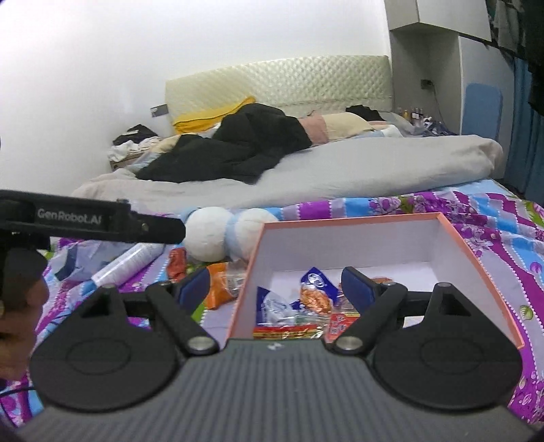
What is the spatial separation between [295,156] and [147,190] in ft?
1.867

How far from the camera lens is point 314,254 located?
0.476 m

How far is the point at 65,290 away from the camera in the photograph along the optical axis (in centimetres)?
47.0

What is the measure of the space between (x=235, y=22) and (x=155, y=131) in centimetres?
117.3

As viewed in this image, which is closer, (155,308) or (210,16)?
(155,308)

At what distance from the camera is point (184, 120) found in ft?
5.844

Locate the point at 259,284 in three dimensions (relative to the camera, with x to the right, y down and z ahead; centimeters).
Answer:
(-2.7, 12.3, 40.4)

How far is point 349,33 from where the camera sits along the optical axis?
64.04 inches

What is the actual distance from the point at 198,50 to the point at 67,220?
2137 mm

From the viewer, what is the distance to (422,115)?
1.845 meters

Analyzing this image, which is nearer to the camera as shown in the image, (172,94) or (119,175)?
(119,175)

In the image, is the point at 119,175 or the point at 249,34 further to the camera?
the point at 249,34

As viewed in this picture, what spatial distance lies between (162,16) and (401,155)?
2.167 metres

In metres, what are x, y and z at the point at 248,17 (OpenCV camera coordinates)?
(-0.226, -1.543, 1.590)

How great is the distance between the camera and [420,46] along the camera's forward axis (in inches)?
61.38

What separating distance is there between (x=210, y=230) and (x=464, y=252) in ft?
1.584

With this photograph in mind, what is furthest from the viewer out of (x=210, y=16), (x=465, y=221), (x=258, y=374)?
(x=210, y=16)

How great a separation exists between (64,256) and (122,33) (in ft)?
7.211

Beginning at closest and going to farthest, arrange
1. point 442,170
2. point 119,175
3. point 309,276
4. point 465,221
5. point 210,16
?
point 309,276
point 465,221
point 442,170
point 119,175
point 210,16

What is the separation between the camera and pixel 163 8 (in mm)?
1492

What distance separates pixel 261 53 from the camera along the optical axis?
173.2 centimetres

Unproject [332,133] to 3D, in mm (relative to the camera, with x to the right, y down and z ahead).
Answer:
(277, -373, 1184)

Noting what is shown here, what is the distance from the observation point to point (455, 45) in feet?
3.956
